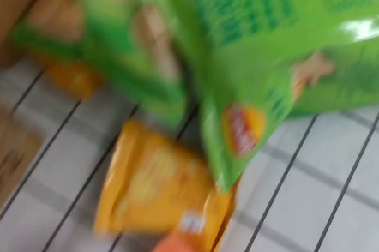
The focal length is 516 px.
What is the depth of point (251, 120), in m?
0.305
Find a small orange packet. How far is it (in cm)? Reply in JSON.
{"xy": [161, 187], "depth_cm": 33.1}
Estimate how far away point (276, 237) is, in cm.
33.6
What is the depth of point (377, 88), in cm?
33.4
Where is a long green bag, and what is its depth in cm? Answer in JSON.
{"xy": [332, 32], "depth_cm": 30.1}
